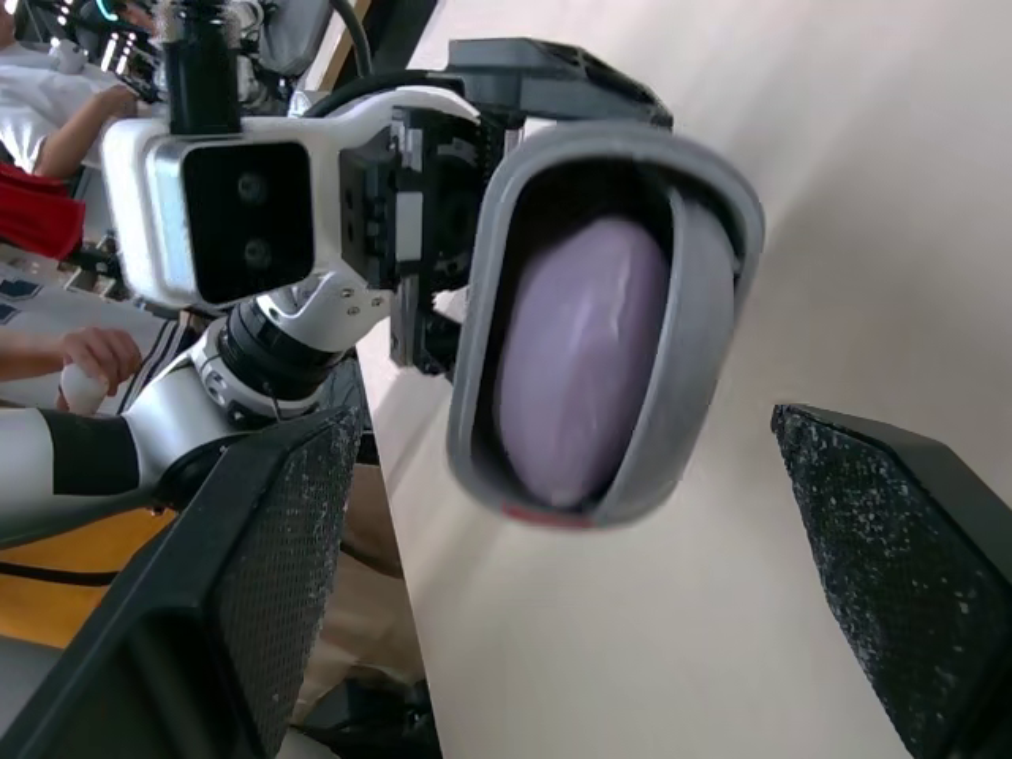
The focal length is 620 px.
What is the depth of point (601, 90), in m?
0.119
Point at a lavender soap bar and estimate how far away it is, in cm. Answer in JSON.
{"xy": [577, 354], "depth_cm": 7.9}
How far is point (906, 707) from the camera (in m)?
0.069
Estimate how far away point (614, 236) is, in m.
0.081
